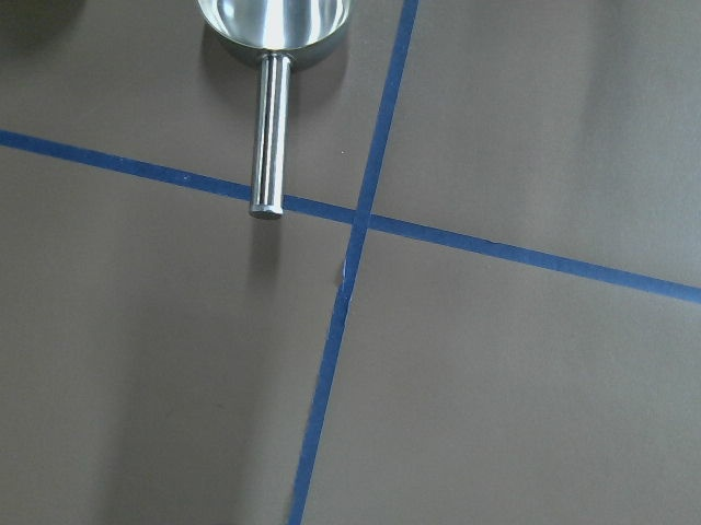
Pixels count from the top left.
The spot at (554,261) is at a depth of 34.1 cm.
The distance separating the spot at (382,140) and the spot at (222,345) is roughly 17.1 cm.
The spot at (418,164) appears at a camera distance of 34.0 cm.
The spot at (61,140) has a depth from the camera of 32.8 cm.
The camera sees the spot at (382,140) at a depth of 33.9 cm.
